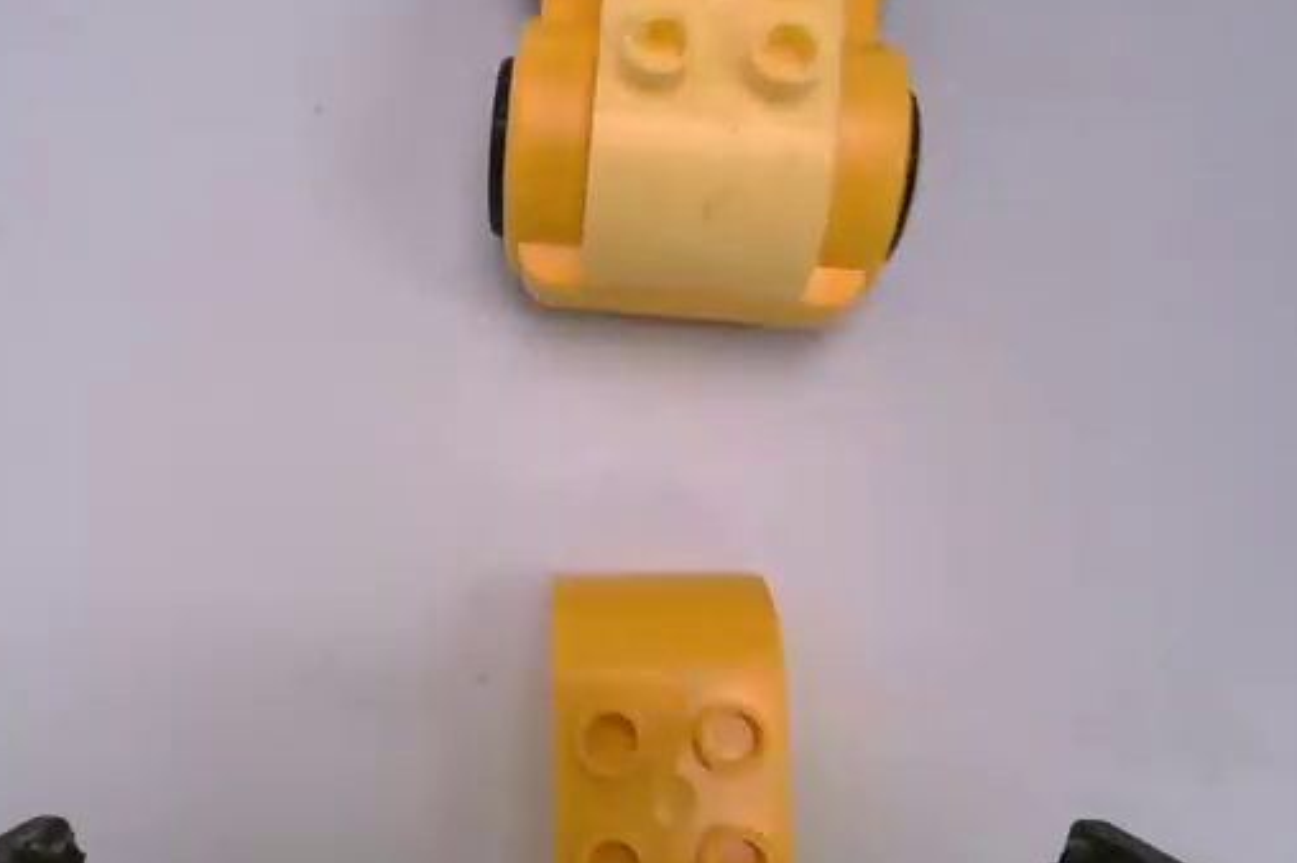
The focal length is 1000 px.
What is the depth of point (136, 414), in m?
0.160
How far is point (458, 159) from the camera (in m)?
0.167
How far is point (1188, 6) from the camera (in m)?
0.172
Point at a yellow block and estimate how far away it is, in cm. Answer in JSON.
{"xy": [667, 665], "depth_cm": 13.2}
